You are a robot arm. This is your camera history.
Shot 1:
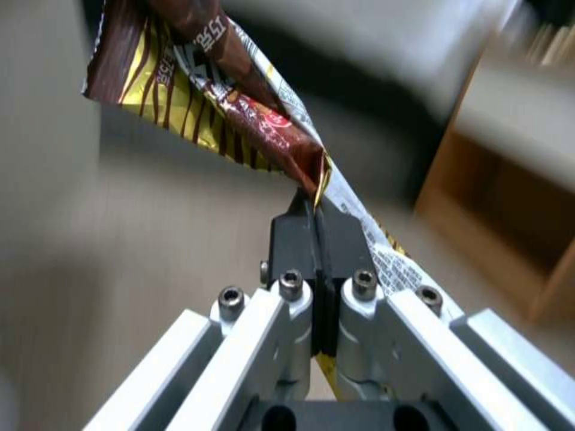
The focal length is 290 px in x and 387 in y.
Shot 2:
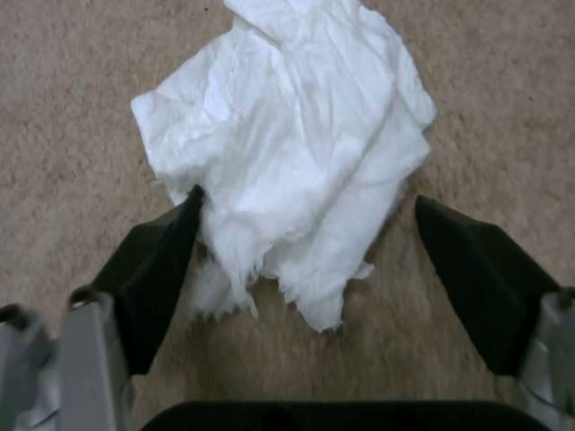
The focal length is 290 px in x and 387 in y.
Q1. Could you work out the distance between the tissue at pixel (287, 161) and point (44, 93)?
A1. Around 144 millimeters, point to point.

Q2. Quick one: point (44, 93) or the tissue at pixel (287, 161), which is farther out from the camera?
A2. Point (44, 93) is the farther one.

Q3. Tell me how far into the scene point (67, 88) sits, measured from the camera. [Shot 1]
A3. Depth: 536 millimeters.

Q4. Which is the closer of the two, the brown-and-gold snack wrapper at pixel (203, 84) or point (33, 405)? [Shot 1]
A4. The brown-and-gold snack wrapper at pixel (203, 84) is closer to the camera.

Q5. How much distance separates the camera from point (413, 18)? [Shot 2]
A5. That's 153 millimeters.

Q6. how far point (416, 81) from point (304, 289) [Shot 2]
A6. Just about 86 millimeters.

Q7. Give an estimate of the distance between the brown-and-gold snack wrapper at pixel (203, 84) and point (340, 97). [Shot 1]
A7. approx 610 millimeters

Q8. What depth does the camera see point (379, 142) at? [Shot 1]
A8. About 772 millimeters from the camera.

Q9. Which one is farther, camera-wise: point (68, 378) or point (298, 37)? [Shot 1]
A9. Point (298, 37) is the more distant one.

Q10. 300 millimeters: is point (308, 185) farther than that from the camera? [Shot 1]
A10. no

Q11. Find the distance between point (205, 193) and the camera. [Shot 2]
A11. The camera is 126 millimeters from point (205, 193).

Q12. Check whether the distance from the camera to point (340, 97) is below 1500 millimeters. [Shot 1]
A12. yes

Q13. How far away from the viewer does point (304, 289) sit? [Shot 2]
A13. It's roughly 115 millimeters from the lens.

